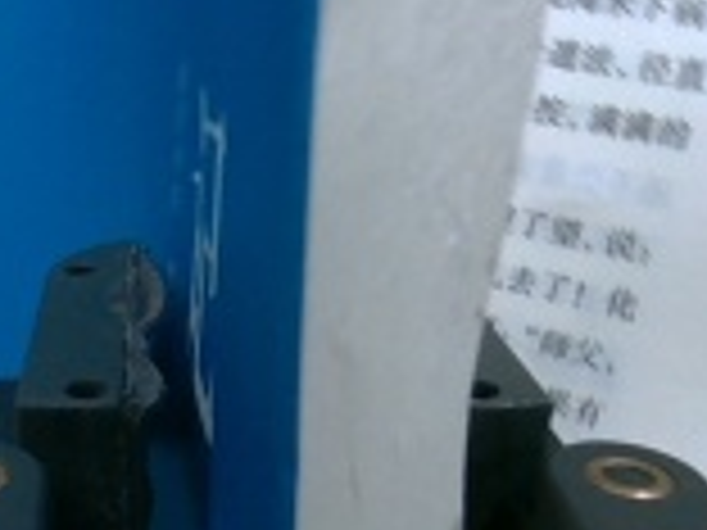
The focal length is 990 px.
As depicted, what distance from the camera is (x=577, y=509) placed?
7.4cm

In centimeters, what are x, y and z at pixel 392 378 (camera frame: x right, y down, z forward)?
(0.2, 0.8, 6.7)

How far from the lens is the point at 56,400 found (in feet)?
0.254

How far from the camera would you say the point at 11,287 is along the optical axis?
148 mm

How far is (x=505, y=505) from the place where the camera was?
0.266 ft

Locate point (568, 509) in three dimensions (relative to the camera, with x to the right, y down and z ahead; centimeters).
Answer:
(1.5, 1.8, 7.5)

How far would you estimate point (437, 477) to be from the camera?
70 mm

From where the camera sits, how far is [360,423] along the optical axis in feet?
0.219

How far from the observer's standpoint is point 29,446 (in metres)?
0.077

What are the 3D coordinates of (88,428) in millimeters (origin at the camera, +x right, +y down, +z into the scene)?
(-21, 13, 77)

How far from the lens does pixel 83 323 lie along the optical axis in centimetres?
9.3

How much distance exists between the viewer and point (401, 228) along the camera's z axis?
6.5 centimetres
